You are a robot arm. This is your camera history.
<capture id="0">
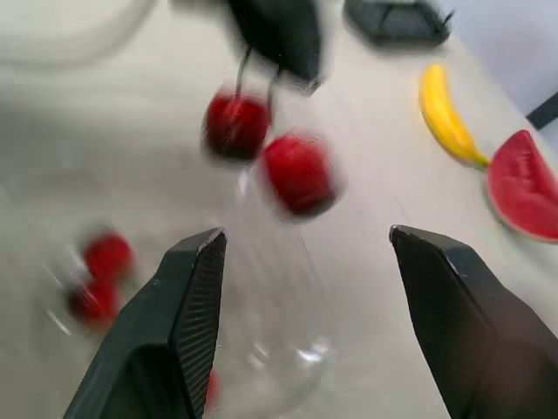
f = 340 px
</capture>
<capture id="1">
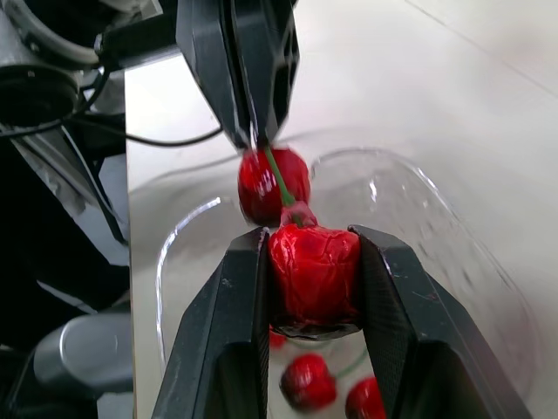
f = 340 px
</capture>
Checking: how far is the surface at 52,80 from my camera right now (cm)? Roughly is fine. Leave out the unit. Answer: 23
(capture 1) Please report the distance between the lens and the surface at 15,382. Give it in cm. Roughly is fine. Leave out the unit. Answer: 35
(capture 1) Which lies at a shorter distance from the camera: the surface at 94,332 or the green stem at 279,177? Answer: green stem at 279,177
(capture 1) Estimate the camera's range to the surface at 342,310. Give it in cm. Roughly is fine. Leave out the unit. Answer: 8
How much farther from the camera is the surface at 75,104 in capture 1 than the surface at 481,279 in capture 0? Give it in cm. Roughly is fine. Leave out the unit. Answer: 19
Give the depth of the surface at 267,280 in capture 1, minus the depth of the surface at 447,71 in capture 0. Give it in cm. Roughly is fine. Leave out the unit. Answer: -48
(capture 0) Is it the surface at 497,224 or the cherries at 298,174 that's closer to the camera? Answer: cherries at 298,174
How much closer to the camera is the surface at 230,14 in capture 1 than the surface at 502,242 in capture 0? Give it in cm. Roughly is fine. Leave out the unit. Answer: 29
